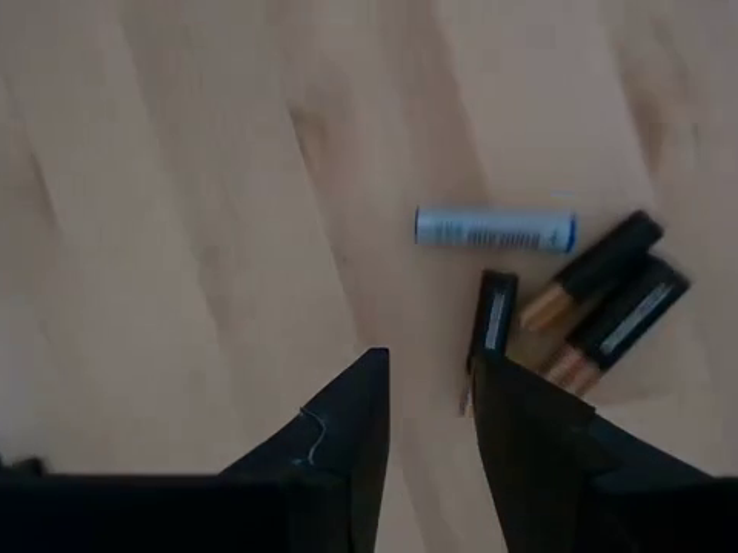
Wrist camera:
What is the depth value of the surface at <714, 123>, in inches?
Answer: 4.9 inches
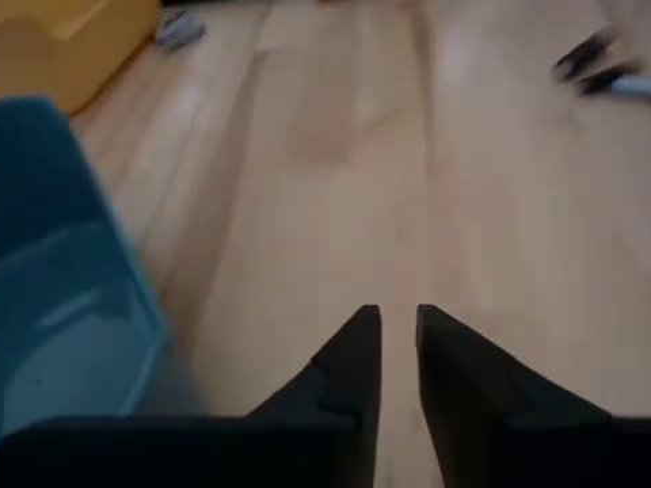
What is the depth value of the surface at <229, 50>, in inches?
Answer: 15.2 inches
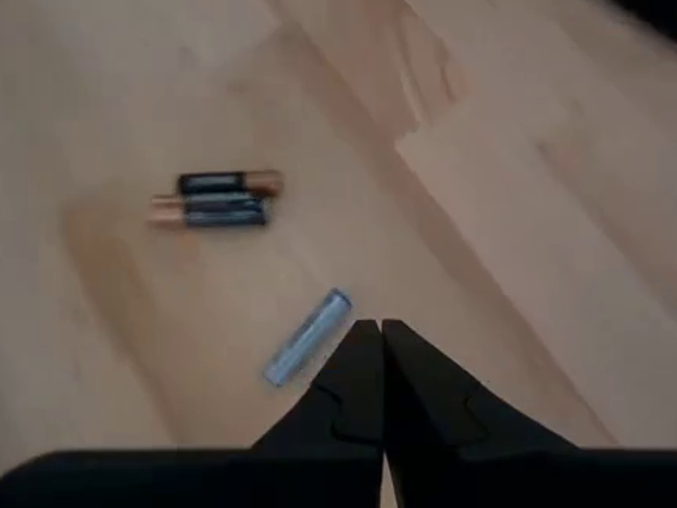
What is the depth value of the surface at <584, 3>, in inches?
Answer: 8.7 inches
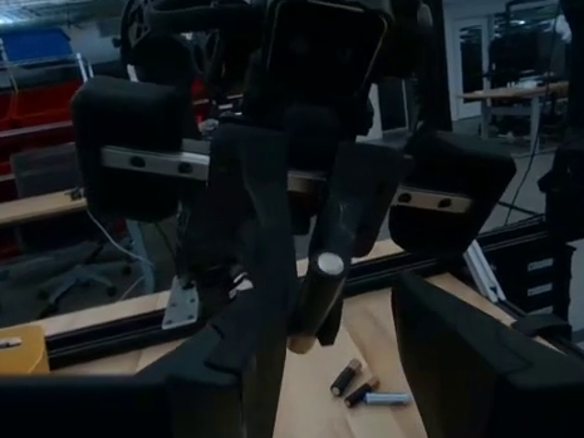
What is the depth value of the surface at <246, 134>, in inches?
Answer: 6.2 inches
